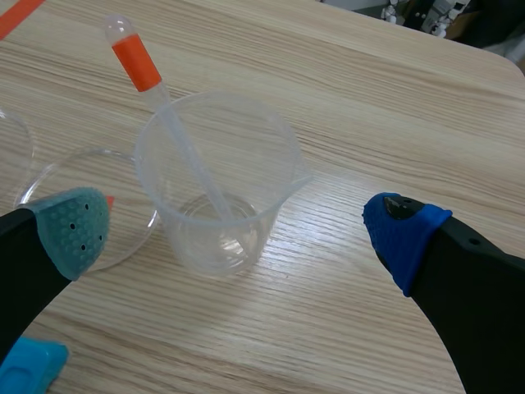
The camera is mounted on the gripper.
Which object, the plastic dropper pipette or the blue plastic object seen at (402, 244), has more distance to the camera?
the plastic dropper pipette
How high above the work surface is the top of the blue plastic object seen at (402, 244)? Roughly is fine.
about 0.14 m
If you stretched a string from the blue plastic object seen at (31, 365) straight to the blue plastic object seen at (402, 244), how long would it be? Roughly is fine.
about 0.19 m
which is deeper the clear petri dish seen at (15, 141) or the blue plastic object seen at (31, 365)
the clear petri dish
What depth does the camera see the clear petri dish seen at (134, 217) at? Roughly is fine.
about 0.22 m
